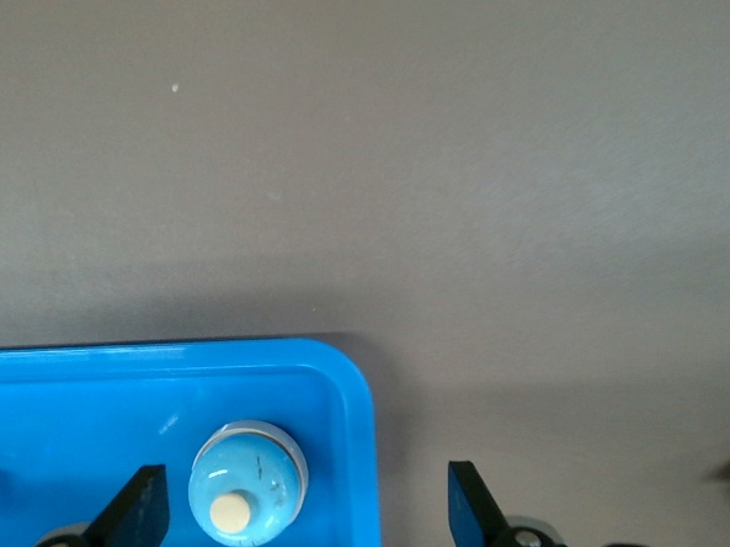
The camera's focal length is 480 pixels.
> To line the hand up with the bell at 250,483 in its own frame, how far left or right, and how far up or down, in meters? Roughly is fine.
0.03 m to the left, then 0.04 m down
